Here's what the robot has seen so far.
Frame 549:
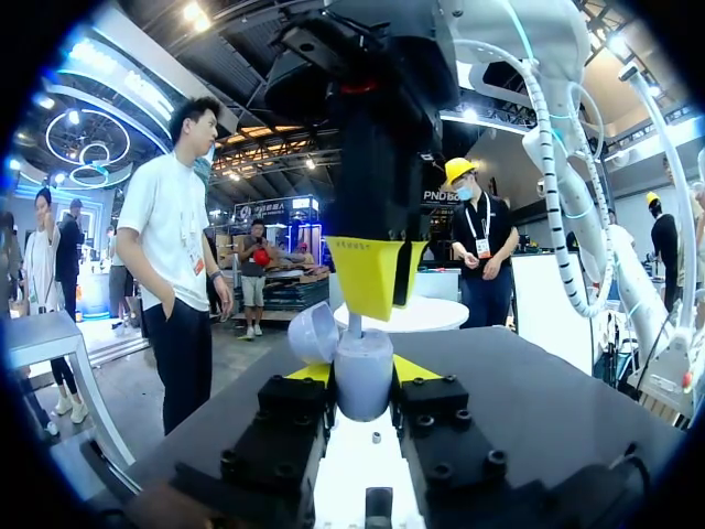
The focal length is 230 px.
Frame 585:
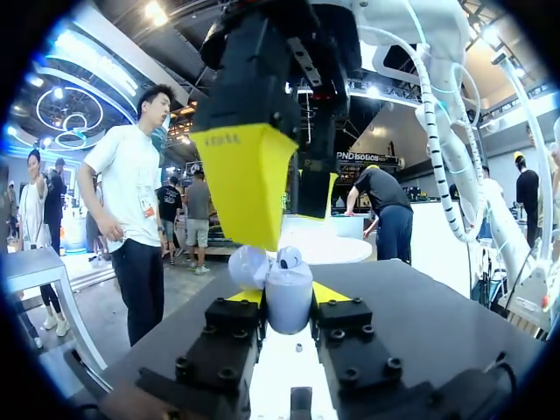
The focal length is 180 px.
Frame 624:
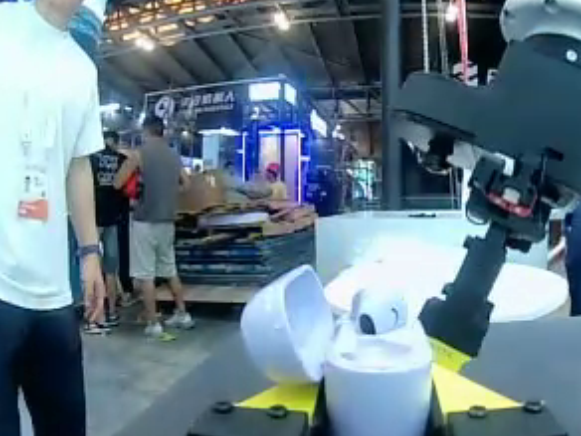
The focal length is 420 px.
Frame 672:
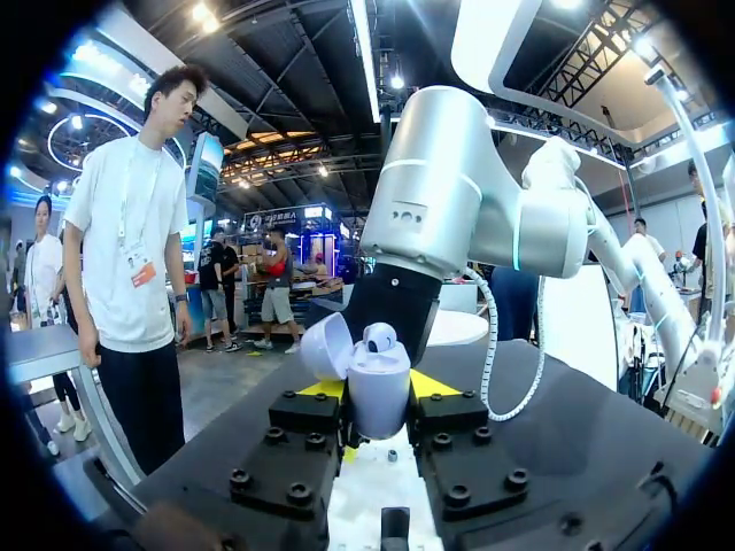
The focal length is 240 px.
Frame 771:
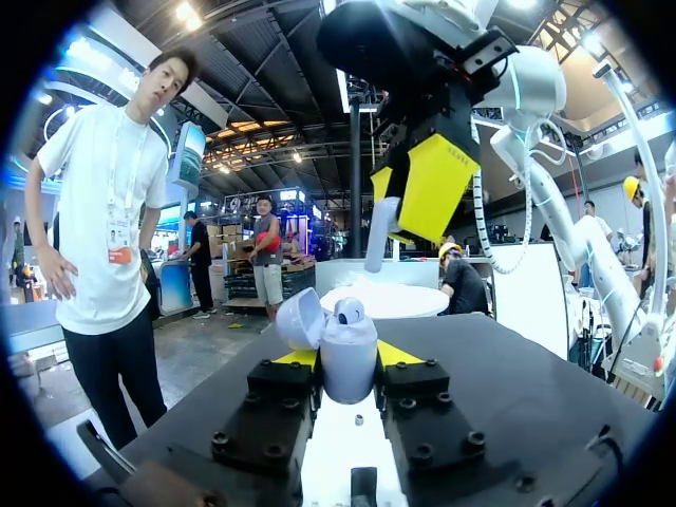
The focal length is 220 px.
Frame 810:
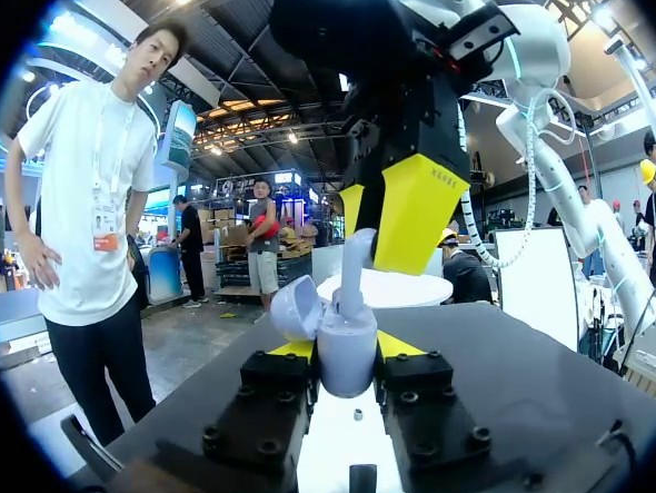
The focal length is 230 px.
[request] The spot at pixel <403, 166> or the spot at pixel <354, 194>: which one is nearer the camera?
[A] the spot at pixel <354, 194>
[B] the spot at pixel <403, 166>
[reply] [B]
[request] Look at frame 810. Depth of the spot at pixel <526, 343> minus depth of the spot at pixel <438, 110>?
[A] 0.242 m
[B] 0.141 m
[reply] [A]
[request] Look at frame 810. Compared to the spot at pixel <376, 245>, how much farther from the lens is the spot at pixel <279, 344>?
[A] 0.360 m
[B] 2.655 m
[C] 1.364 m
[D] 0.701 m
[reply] [A]
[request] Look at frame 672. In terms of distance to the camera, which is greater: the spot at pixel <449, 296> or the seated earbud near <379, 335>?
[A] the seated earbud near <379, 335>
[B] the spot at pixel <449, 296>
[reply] [B]
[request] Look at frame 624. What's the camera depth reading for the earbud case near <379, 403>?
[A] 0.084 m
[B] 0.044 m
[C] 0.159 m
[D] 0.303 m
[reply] [A]
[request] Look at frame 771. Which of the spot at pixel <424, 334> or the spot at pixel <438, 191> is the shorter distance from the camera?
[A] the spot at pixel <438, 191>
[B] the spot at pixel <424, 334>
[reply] [A]
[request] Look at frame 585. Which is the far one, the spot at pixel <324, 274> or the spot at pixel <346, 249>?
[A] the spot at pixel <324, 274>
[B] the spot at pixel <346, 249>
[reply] [B]
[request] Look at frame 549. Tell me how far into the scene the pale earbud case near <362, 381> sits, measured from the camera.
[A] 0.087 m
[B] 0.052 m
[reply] [A]
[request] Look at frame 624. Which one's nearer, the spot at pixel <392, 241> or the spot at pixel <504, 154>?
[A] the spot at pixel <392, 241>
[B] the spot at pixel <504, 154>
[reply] [B]
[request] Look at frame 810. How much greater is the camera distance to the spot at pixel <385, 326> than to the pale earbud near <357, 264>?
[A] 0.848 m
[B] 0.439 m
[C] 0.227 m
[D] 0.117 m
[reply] [B]
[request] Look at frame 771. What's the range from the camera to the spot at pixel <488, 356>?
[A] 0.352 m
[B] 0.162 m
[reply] [A]
